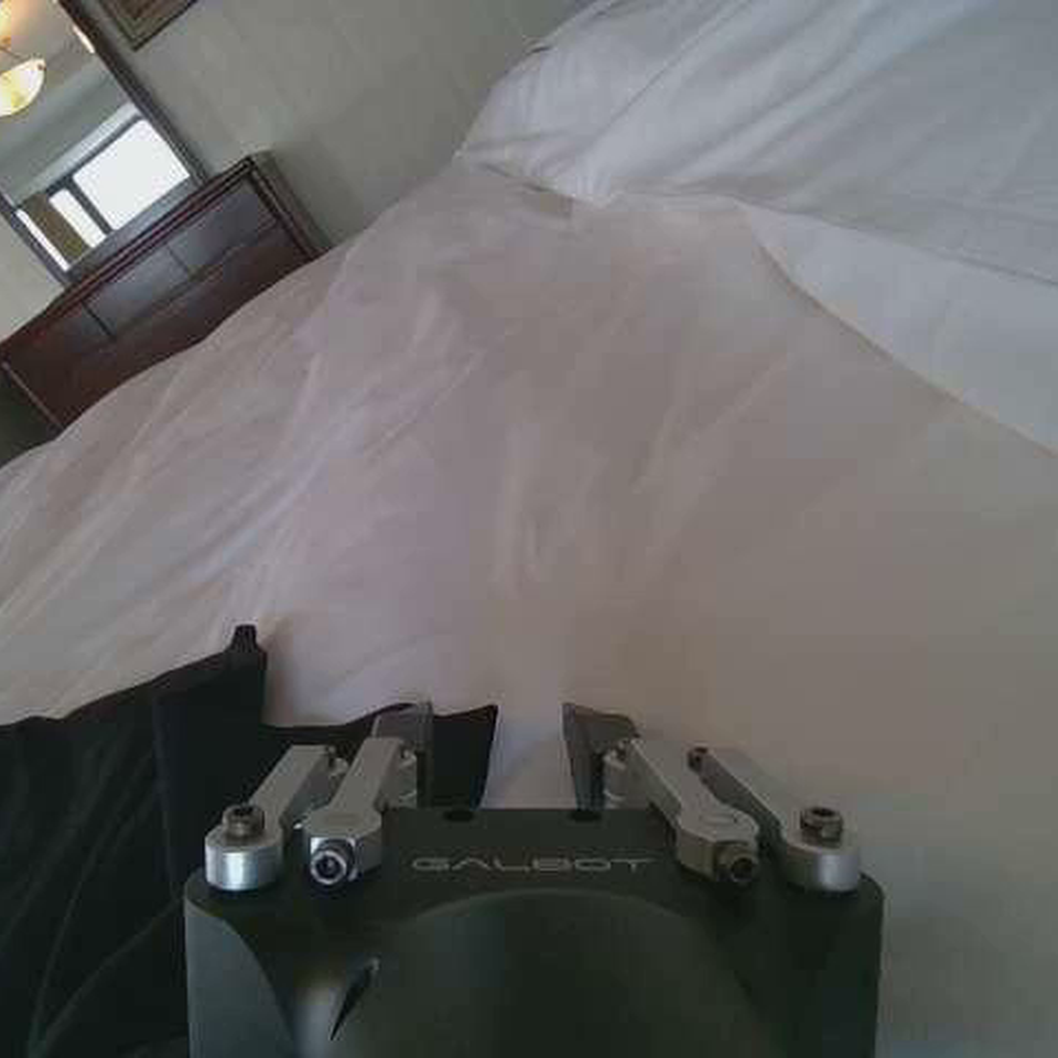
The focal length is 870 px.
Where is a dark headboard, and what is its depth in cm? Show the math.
Pixel: (241, 232)
Edge pixels: (23, 390), (292, 197)
Apparent size = √((292 - 23)² + (390 - 197)²) = 331 px
Physical size ≈ 111.6 cm
Distance from the camera = focal length · physical size / apparent size = 870 · 111.6 / 331 = 293.3 cm
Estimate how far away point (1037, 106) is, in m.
0.195
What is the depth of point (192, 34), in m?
2.883
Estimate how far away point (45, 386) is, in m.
2.908
